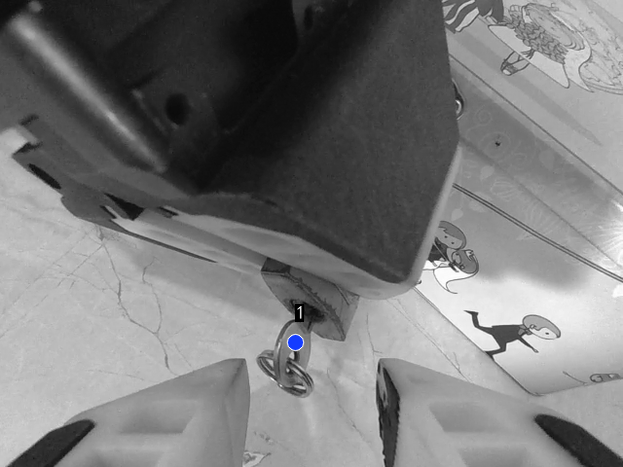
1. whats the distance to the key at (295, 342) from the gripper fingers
10 mm.
